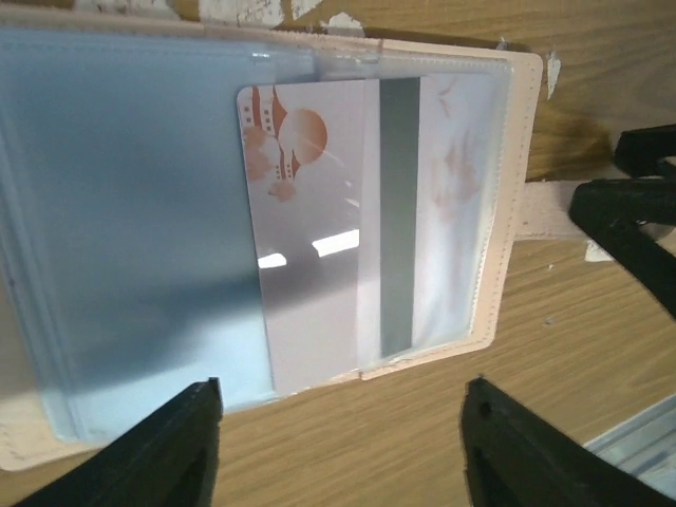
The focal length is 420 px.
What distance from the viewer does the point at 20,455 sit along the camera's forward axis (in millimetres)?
108

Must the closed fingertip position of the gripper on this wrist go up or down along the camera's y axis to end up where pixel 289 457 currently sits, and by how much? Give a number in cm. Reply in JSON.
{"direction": "down", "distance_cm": 3.8}

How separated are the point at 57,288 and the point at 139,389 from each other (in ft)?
0.118

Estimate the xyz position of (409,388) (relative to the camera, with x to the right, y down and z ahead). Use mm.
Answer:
(29, 51, 162)

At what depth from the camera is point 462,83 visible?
121mm

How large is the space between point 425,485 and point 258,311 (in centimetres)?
13.2

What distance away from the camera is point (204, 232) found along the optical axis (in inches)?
4.22

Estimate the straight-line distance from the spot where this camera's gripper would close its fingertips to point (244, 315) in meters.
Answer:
0.040

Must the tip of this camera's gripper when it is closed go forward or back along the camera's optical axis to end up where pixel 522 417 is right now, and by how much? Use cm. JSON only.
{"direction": "back", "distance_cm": 2.4}

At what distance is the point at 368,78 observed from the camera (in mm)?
109

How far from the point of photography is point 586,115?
0.489 ft

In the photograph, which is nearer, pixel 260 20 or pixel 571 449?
pixel 571 449

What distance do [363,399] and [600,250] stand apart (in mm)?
124

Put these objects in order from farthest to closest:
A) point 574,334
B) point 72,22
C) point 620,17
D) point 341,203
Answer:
point 574,334
point 620,17
point 341,203
point 72,22

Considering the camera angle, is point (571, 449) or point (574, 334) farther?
point (574, 334)

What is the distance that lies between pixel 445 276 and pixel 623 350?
0.497ft

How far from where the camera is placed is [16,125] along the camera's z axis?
8.3 centimetres

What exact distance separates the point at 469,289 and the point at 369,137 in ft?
0.229

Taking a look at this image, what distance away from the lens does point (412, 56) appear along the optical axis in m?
0.112

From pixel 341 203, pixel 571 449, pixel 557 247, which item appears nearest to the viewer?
pixel 571 449

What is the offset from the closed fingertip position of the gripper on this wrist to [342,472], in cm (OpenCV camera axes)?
(0.2, 5.1, 6.9)

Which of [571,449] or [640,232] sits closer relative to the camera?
[571,449]

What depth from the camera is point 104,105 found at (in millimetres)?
88

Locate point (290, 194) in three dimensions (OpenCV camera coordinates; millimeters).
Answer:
(-12, -17, 111)

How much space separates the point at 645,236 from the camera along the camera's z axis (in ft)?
0.433

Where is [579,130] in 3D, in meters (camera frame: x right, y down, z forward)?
(0.089, -0.047, 0.150)

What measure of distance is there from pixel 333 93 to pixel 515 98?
6.3 cm
